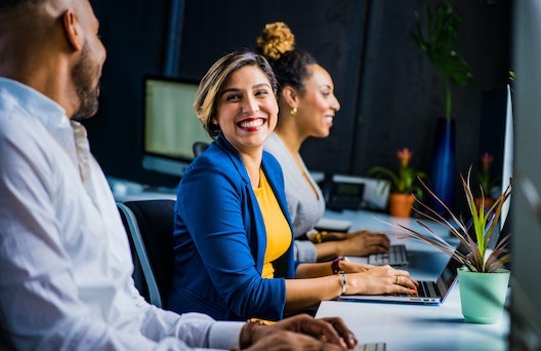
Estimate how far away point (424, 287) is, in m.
2.151
